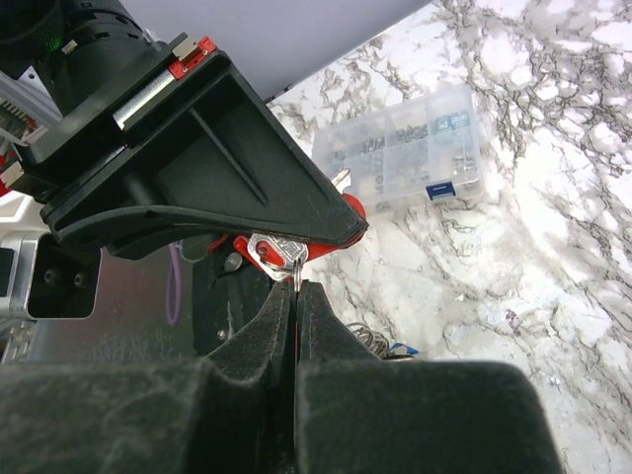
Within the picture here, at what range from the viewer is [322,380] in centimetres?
3.2

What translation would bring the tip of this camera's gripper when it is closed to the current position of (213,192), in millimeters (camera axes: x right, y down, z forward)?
(-37, -39, 7)

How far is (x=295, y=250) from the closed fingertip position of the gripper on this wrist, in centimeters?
1.7

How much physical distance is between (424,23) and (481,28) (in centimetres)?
10.1

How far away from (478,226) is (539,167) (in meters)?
0.089

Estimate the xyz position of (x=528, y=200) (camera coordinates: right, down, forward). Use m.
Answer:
(0.210, -0.039, 0.385)

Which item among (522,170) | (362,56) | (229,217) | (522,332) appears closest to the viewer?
(229,217)

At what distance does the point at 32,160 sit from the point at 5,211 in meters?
0.047

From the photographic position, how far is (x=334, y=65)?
66.5 centimetres

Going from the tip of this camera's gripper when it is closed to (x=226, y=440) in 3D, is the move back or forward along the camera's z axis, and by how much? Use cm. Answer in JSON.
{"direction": "back", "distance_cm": 10.4}

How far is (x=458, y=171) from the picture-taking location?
393 millimetres

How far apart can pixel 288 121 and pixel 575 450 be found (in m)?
0.564

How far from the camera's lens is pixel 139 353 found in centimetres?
54.9

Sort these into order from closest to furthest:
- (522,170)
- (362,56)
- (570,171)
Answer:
(570,171)
(522,170)
(362,56)

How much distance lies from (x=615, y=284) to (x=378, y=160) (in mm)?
257

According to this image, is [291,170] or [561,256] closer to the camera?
[291,170]

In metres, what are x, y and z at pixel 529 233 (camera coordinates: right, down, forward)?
(0.203, -0.006, 0.370)

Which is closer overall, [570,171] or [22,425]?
[22,425]

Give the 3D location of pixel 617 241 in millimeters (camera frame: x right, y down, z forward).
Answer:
(258, 1, 331)

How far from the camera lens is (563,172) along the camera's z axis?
383 mm

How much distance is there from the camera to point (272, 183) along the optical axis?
5.97 inches

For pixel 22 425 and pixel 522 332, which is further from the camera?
pixel 522 332

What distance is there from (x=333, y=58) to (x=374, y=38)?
100mm

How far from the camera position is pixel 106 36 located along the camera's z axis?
0.169 m

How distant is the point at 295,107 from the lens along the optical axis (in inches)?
26.05

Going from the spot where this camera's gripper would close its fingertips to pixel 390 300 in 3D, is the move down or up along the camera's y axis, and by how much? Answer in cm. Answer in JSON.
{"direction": "down", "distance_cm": 4.4}

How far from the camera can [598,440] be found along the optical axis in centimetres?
27.6
